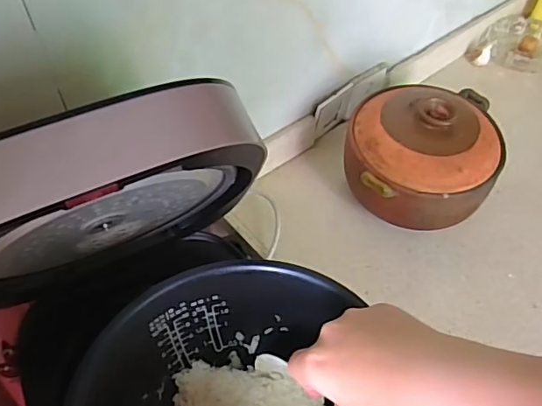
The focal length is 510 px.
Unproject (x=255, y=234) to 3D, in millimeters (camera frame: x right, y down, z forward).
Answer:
(-22, 49, 771)

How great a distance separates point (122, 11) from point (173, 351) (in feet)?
1.072

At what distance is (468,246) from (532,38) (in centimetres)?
54.8

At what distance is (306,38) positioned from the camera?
71.9 cm

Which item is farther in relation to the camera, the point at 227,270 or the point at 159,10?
the point at 159,10

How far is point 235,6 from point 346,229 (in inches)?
14.02

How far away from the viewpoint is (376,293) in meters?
0.724

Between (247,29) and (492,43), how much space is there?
23.88 inches

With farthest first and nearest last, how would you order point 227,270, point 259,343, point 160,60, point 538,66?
point 538,66 → point 160,60 → point 259,343 → point 227,270

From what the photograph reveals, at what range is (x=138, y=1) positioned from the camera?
51.3 centimetres

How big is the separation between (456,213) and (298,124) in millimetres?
286

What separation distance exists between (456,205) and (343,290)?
34.1 centimetres

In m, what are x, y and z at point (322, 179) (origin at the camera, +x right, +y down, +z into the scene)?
(0.086, -0.037, 0.842)

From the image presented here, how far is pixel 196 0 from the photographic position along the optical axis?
1.837 ft

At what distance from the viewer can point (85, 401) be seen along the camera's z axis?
14.16 inches

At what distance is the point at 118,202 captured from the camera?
374 millimetres

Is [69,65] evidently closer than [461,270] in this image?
Yes

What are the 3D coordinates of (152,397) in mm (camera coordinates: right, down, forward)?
(-105, 174, 457)

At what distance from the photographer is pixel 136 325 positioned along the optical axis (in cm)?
40.9

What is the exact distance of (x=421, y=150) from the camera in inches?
26.66

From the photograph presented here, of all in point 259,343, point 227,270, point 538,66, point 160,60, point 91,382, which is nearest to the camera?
point 91,382

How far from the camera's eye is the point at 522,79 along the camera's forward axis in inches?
39.81
